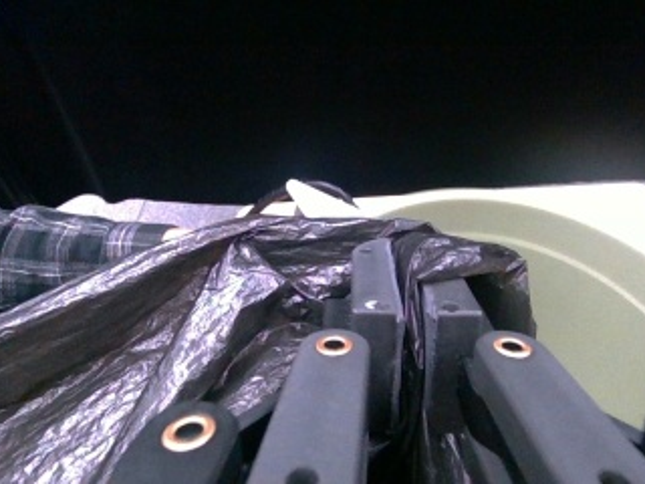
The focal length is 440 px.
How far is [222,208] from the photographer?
1.47m

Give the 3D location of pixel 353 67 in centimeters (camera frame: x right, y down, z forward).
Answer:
(8.2, -44.8, 112.0)

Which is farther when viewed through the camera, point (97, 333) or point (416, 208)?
point (416, 208)

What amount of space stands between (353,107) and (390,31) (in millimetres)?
213

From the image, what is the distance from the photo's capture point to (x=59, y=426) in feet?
0.31

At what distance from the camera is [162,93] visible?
1174mm

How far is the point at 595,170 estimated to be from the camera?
134.7cm

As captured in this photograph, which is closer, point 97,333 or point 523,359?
point 523,359

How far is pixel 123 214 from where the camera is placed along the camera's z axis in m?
1.46

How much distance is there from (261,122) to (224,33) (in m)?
0.24

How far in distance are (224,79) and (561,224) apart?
1054 mm

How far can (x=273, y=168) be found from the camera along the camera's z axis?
1320mm

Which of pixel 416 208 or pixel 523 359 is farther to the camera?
pixel 416 208

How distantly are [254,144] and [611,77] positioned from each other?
39.74 inches

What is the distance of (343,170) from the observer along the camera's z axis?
1.32m

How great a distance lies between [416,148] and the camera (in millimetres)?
1275

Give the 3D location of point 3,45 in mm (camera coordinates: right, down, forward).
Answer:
(-741, -458, 1065)

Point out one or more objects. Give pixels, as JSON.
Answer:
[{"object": "crinkled bag", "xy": [127, 353]}]
